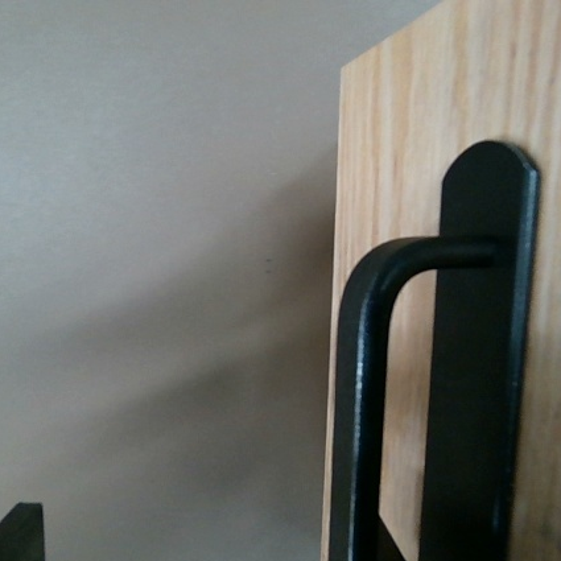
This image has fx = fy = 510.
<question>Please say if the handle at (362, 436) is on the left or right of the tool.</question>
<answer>right</answer>
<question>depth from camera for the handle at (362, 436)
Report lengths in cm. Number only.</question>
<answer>11.0</answer>
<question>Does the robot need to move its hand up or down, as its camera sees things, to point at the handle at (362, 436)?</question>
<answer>up</answer>
